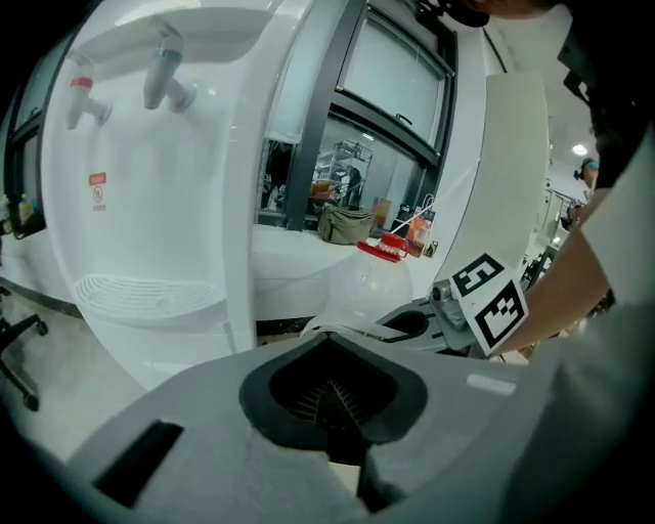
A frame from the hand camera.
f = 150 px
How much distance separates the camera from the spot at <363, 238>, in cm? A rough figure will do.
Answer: approx. 73 centimetres
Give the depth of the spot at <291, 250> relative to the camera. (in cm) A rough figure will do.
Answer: approx. 51 centimetres
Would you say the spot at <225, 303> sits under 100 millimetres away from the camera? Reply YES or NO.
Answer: NO
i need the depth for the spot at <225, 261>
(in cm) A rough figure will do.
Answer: approx. 13 centimetres
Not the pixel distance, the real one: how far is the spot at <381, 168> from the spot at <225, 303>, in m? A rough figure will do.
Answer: approx. 1.19 metres
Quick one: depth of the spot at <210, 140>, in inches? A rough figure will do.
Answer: approx. 4 inches
